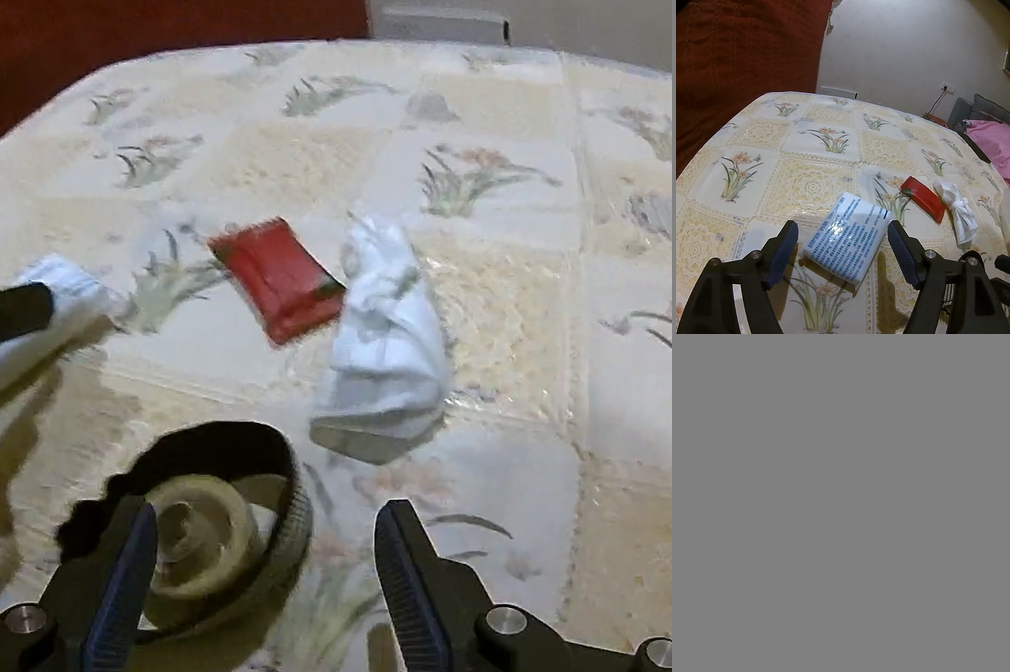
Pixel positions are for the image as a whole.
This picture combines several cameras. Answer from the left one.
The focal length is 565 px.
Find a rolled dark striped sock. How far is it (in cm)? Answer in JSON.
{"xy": [251, 445], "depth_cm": 16.3}
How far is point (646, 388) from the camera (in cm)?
16.6
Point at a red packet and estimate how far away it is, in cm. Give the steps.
Position in the image: (277, 276)
Endpoints: (245, 298), (311, 255)
Span in the image = √((311 - 245)² + (298 - 255)²) = 79 px
Actual span ≈ 3.3 cm
Depth = focal length · actual span / span in the image = 565 · 3.3 / 79 = 23.6 cm
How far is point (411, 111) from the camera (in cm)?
32.6
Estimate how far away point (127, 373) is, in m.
0.22
